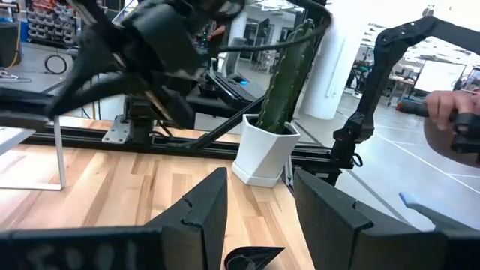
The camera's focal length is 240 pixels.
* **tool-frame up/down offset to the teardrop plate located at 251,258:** 9 inches down
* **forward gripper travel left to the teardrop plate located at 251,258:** 7 inches
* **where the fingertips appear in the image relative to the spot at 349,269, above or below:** above
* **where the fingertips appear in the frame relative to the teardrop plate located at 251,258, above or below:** above
